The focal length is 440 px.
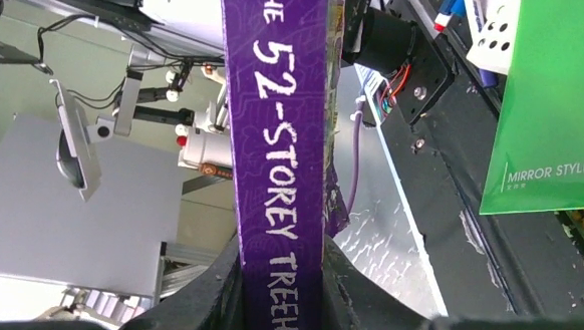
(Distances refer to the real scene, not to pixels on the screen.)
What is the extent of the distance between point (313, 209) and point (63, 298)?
240.4 centimetres

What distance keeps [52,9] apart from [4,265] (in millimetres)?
1736

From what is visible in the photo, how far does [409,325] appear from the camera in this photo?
0.070 meters

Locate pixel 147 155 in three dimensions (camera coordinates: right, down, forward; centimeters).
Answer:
(-95.6, -5.7, 285.0)

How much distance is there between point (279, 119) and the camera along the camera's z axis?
3.57 inches

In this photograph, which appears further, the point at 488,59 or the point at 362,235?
the point at 362,235

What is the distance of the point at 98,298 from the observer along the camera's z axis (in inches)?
84.70

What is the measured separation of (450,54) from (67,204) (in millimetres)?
2378

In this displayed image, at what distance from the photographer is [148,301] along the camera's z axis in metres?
2.248

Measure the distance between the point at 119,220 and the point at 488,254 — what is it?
94.57 inches

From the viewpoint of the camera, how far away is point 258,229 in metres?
0.099

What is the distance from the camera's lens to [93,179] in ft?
2.393

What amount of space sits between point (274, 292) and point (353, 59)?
405 mm

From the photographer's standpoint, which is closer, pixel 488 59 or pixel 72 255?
pixel 488 59

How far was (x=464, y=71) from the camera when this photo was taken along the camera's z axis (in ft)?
1.376

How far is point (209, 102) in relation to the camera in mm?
1567

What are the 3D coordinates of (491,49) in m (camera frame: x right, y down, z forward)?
(0.167, -0.096, 0.369)

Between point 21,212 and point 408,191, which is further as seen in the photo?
point 21,212

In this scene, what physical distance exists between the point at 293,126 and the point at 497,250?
294mm

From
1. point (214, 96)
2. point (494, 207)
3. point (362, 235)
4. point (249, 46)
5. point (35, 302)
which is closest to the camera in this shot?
point (249, 46)

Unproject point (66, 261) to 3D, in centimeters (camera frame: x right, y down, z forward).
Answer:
(-113.7, 48.6, 214.2)

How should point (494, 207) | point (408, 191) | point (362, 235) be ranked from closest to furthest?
point (494, 207) < point (408, 191) < point (362, 235)

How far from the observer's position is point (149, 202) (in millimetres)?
2617
